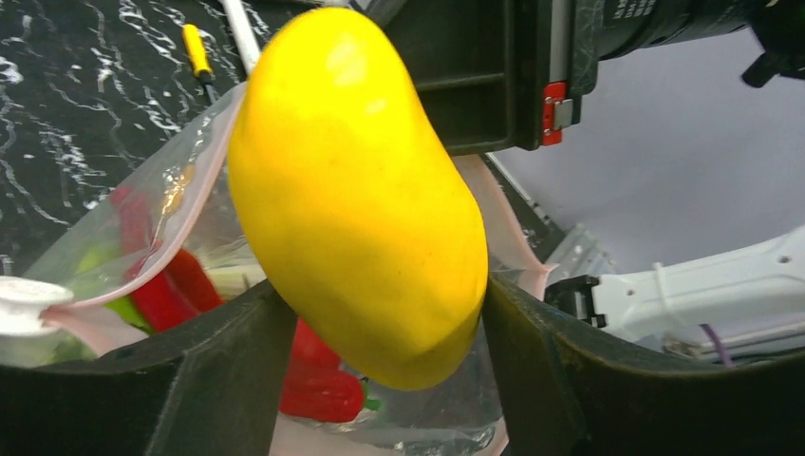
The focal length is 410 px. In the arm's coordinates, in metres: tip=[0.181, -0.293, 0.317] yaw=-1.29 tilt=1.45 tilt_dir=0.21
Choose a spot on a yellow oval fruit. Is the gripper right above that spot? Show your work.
Yellow oval fruit: pixel (361, 190)
Going straight down, the gripper lands at: (388, 280)
Error right in the image ≈ -0.034 m
Error up in the image ≈ -0.008 m, ignoring height (the point only appears above the landing spot because of the viewpoint)
Image right, in the arm's axes = (cos(yaw), sin(yaw)) = (cos(-1.29), sin(-1.29)) = (0.277, -0.961)
Image up, in the arm's axes = (-sin(yaw), cos(yaw)) = (0.961, 0.277)
Move = error right × image right + error up × image up = -0.034 × (0.277, -0.961) + (-0.008) × (0.961, 0.277) = (-0.017, 0.030) m
Target = tip + move = (0.181, -0.293) + (-0.017, 0.030) = (0.164, -0.263) m
Distance to move = √((-0.017)² + 0.030²) = 0.034 m
Lined up (within 0.02 m)? 0.034 ≥ 0.02, so no
